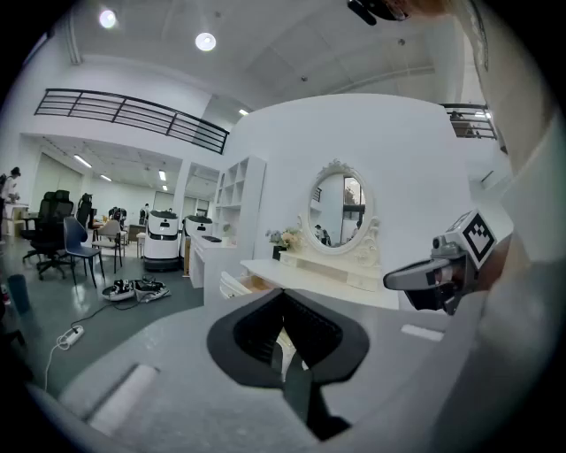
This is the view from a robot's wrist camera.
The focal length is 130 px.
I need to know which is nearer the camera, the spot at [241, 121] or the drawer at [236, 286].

The drawer at [236, 286].

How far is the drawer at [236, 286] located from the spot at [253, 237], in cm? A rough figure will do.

105 cm.

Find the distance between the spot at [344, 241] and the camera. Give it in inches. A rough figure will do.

36 in.

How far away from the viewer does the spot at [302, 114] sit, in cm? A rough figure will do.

131 cm.

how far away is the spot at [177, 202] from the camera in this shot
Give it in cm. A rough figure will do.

258 cm.

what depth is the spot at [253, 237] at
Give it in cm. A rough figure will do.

165 cm.

